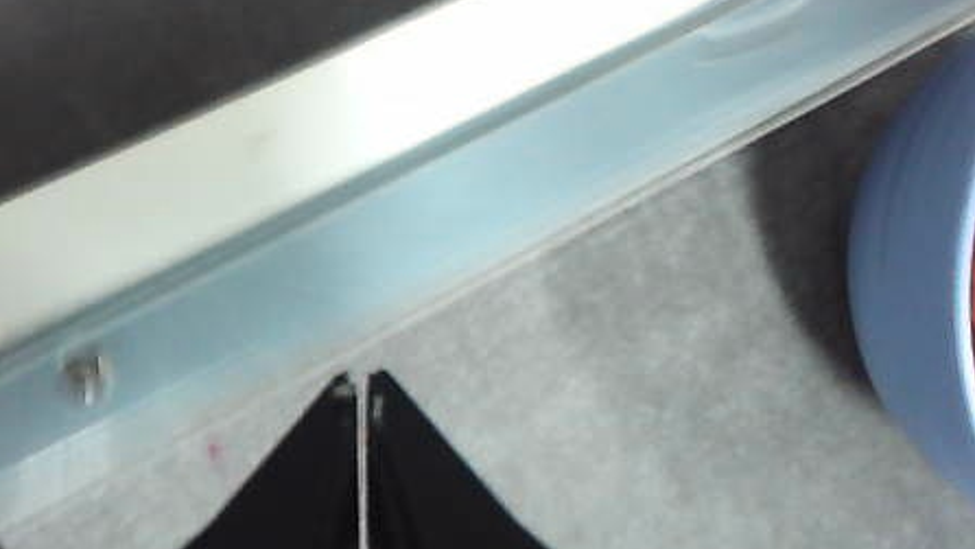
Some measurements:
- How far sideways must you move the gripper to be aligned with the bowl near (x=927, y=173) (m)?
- About 0.117 m right.
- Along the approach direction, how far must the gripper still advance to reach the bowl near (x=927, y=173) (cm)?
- The bowl near (x=927, y=173) is 9.0 cm ahead.
